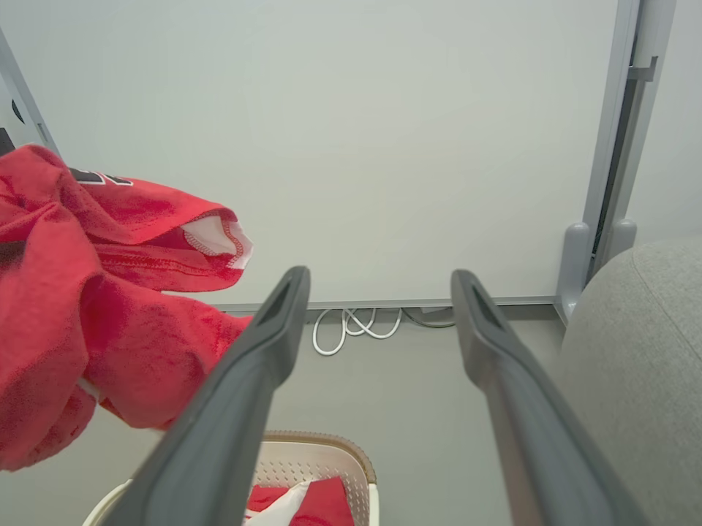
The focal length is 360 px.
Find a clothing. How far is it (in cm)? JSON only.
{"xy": [59, 318], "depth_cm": 11.9}
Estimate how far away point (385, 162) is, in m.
0.61
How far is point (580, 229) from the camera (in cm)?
62.9
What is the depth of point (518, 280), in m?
0.70
